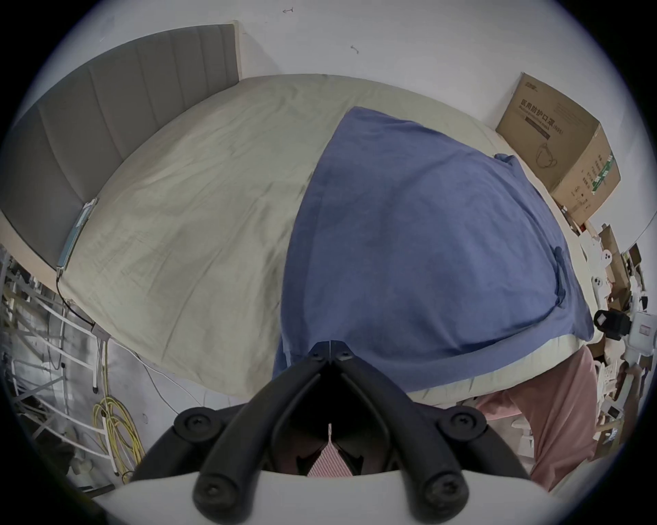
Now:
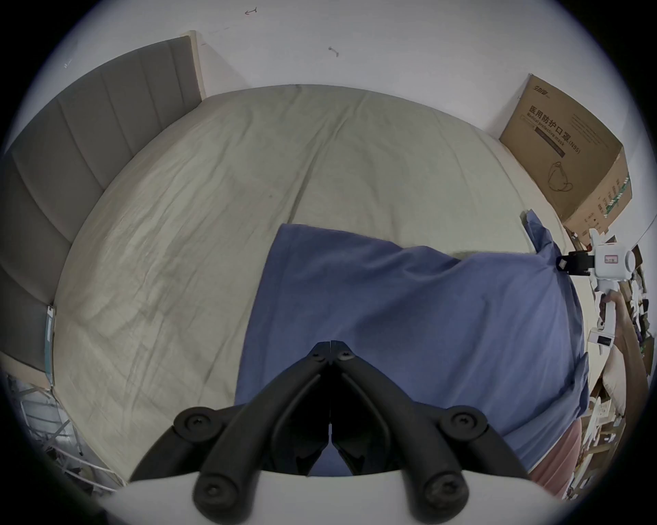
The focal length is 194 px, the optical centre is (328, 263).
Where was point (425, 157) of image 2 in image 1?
[423, 121]
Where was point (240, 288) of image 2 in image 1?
[312, 146]
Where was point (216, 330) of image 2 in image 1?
[296, 159]
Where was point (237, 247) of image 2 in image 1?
[308, 134]
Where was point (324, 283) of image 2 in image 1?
[363, 149]
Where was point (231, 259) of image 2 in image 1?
[304, 137]
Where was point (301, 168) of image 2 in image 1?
[341, 112]
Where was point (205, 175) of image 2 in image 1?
[272, 111]
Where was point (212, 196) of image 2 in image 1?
[283, 117]
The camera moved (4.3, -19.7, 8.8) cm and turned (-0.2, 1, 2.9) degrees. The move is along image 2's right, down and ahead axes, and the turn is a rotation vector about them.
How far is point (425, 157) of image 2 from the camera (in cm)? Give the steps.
In image 1: (423, 121)
Lens distortion: too large to triangulate
Estimated depth ≈ 31.1 cm
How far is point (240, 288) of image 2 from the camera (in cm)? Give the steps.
In image 1: (312, 146)
Lens distortion: too large to triangulate
Estimated depth ≈ 16.5 cm
